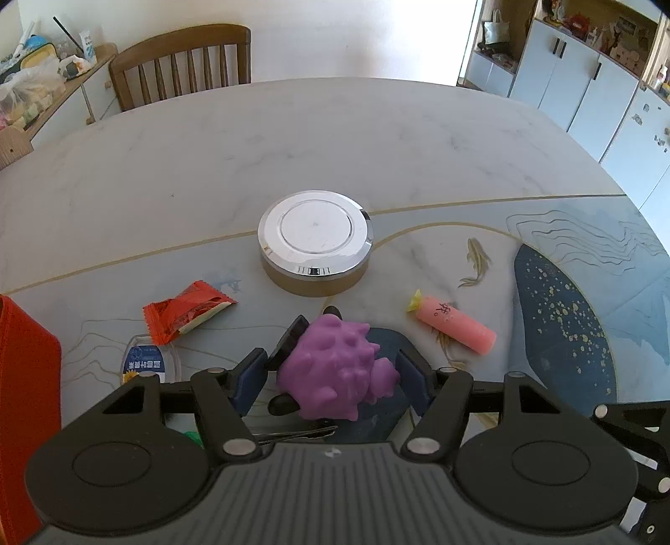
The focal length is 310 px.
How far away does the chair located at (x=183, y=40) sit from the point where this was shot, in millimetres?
657 millimetres
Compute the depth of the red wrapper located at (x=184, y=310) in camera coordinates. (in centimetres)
16.9 centimetres
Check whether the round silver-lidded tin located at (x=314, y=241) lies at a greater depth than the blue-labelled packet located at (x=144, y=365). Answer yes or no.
Yes
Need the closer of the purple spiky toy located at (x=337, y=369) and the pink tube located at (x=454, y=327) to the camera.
The purple spiky toy
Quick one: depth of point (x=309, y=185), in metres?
0.260 metres
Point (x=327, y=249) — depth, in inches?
7.6 inches
